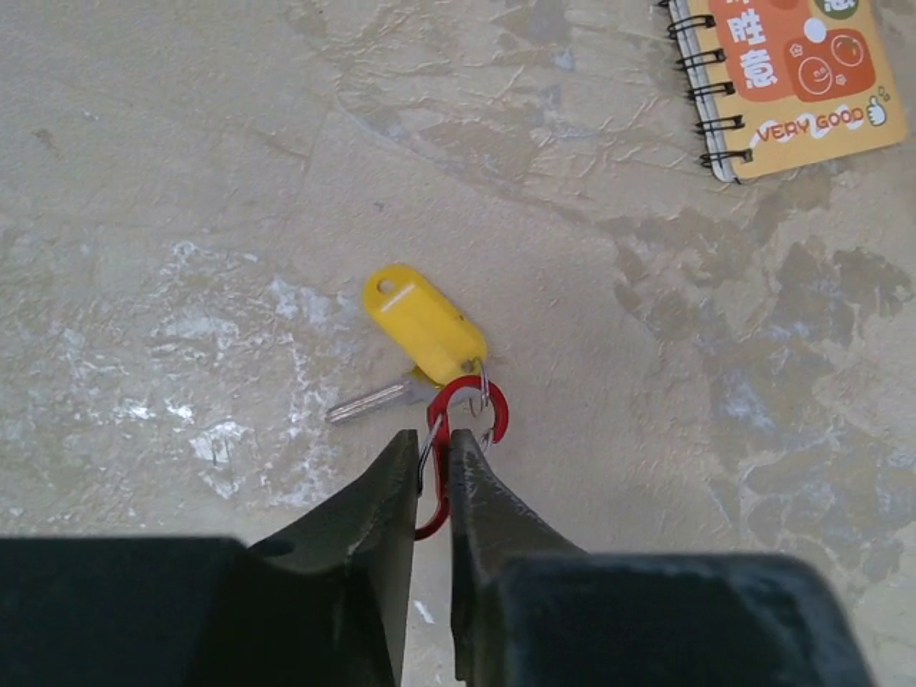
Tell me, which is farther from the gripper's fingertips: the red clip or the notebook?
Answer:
the notebook
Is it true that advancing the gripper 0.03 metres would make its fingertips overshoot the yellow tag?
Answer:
no
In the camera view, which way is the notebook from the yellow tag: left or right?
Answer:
right
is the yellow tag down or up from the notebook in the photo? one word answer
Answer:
down
